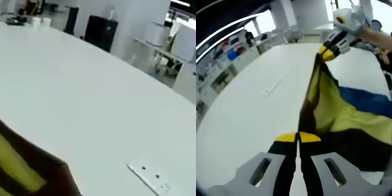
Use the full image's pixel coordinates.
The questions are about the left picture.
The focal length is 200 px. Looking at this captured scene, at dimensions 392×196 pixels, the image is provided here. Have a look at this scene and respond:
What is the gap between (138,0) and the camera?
2.599 m

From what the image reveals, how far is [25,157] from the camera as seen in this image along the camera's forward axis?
138mm

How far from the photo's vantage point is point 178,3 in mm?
6043

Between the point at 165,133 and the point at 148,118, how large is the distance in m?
0.073

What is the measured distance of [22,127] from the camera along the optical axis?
0.396m

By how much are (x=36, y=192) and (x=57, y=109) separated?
1.229ft

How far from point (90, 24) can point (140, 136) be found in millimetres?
2506

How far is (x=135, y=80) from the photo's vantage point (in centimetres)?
88.0

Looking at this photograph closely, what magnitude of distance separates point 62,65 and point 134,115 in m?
0.376

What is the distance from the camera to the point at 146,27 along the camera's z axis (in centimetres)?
295.0

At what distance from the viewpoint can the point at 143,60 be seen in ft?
10.757

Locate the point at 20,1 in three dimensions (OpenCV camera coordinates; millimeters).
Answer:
(-2519, -3363, 5890)

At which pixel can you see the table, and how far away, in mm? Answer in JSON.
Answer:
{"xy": [68, 115], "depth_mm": 489}

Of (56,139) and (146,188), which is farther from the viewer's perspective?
(56,139)

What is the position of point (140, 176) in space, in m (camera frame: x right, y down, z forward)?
(0.085, 0.150, 0.363)

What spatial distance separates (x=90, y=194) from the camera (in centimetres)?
29.6

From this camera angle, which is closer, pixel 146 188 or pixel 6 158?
pixel 6 158

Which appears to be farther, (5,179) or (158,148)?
(158,148)
